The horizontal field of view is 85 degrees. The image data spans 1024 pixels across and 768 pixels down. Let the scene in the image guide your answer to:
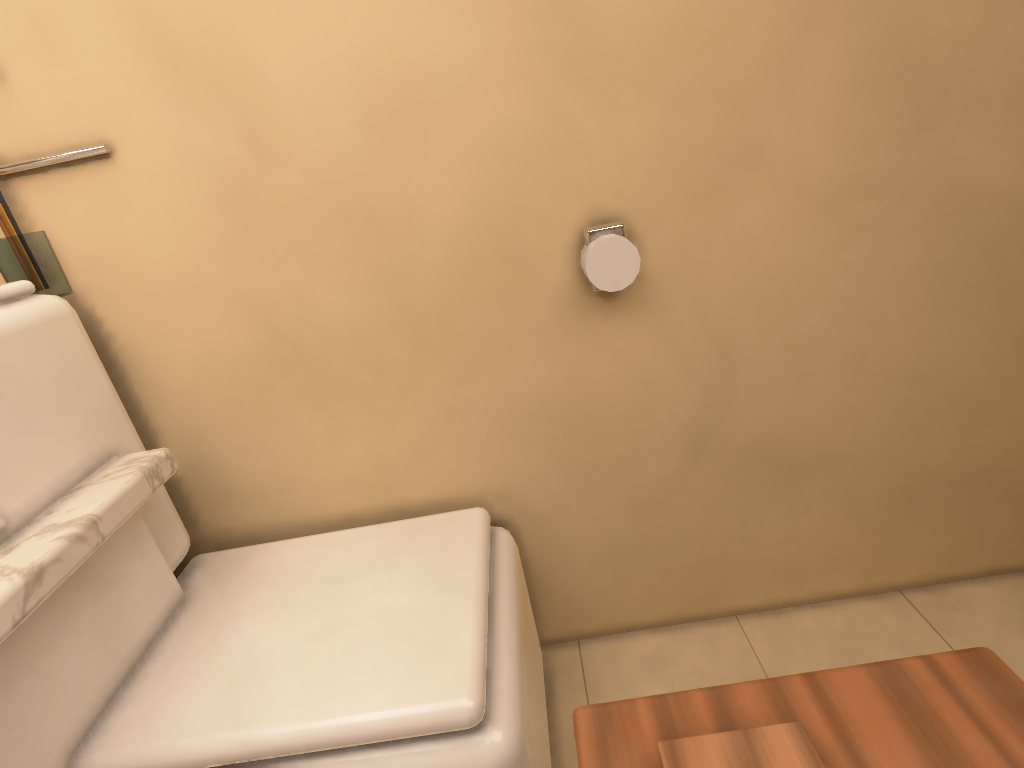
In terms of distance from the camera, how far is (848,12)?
101.1 centimetres

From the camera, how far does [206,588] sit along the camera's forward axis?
1.241 metres

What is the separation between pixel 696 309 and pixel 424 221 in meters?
0.615

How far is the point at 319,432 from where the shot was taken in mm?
1317

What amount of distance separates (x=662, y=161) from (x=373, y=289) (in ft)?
2.127

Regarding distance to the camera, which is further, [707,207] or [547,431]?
[547,431]

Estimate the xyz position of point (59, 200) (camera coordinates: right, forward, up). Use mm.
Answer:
(-904, 1108, 367)

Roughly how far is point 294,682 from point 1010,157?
1689mm

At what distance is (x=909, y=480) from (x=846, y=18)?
1.066m

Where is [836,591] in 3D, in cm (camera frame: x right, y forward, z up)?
(89.9, 153.7, -57.5)

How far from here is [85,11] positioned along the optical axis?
0.988m

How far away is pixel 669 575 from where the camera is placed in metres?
1.503

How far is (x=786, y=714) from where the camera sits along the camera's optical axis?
0.494 meters

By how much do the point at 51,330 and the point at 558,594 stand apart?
4.262ft

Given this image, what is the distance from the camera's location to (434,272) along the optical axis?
117.7 cm

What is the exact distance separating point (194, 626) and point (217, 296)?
68.6cm

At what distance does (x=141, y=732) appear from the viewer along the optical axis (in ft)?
3.018

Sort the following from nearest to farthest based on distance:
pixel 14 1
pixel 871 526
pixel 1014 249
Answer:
1. pixel 14 1
2. pixel 1014 249
3. pixel 871 526

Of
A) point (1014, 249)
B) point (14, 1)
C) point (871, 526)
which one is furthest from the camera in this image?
point (871, 526)

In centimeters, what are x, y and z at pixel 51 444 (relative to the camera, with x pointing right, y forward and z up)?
(-84.1, 101.2, -11.0)

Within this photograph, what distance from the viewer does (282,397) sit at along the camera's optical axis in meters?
1.281

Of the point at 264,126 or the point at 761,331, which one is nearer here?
the point at 264,126

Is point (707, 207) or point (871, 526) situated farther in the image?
point (871, 526)
